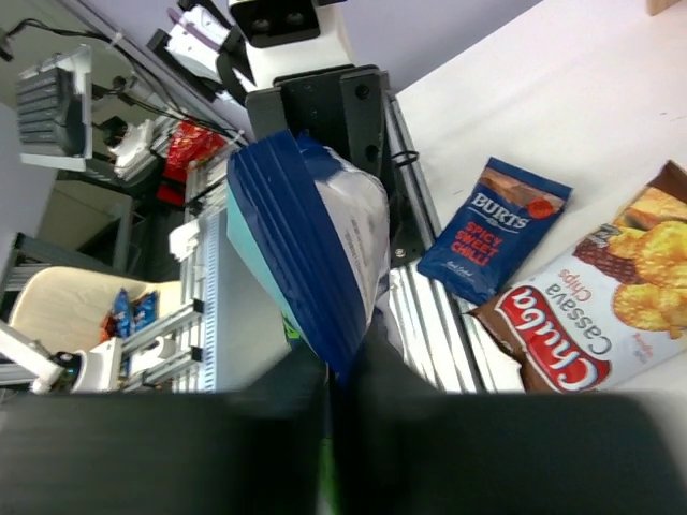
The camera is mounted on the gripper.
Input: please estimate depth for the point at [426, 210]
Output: 0.665 meters
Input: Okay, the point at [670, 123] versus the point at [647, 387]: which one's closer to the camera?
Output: the point at [647, 387]
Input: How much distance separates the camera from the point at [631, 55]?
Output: 0.572 meters
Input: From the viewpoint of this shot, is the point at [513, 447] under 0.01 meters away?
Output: no
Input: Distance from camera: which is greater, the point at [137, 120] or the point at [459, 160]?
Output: the point at [137, 120]
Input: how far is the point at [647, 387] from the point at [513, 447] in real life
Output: 0.500 meters
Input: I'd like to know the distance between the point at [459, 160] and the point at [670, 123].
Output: 0.268 meters
